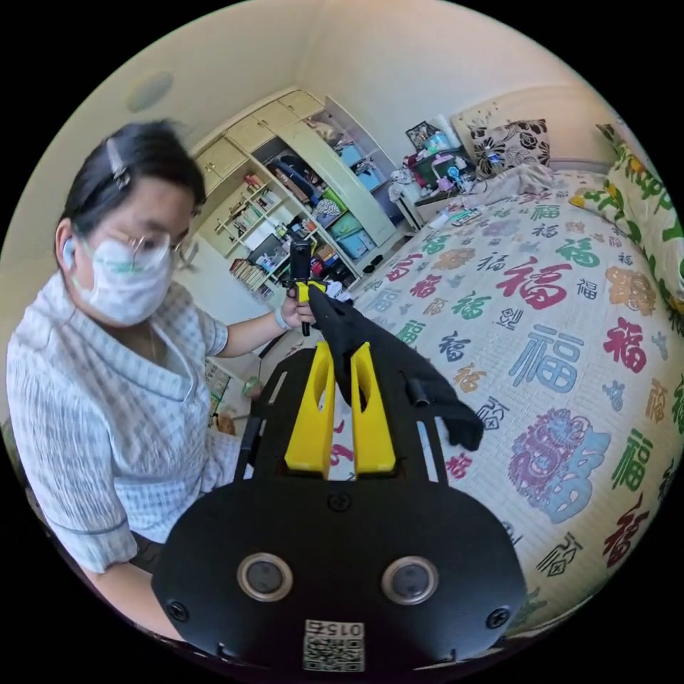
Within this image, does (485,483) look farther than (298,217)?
No

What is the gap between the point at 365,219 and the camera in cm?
219.0

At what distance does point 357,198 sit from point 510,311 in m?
2.412

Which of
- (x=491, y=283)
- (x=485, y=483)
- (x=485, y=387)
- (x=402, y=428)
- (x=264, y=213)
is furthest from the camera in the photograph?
(x=264, y=213)

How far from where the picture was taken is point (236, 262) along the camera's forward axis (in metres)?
2.045

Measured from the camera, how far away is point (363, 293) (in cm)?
96.0

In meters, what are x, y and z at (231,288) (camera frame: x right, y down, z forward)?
(-1.527, -0.793, 2.429)

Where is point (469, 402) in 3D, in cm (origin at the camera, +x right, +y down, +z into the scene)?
(24.1, 10.6, 33.0)

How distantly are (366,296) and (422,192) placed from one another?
1.478 m

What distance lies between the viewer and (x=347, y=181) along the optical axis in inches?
75.20

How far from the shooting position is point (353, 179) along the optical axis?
75.75 inches

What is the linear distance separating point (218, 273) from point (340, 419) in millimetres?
2747

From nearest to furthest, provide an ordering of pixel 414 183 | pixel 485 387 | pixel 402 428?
1. pixel 402 428
2. pixel 485 387
3. pixel 414 183

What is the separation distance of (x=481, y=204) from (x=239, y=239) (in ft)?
8.630

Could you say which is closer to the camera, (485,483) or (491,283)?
(485,483)

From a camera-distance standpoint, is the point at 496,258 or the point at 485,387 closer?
the point at 485,387

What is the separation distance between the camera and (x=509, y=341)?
0.335m

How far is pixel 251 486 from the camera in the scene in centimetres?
4.6

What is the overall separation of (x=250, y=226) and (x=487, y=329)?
109.93 inches

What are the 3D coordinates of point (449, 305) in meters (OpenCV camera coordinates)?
(0.306, -0.120, 0.524)

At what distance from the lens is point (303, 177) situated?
189.1cm

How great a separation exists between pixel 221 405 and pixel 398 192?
2.645 metres

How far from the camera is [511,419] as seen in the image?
0.827ft
